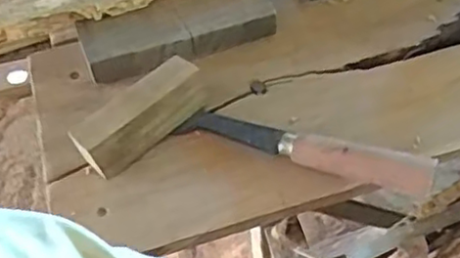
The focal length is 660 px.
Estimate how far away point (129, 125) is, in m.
0.579
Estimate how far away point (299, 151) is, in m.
0.569
